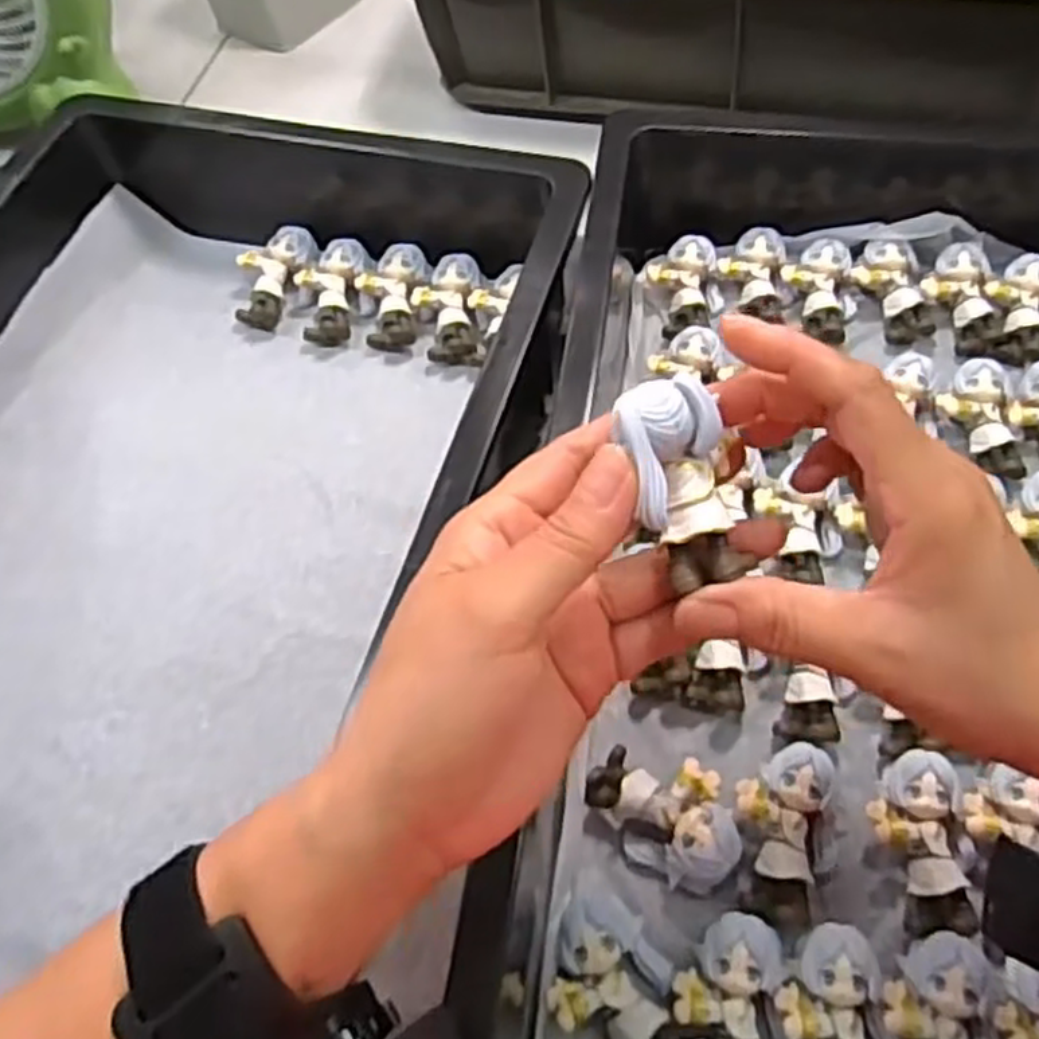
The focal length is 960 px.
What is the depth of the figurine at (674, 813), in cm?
39.0
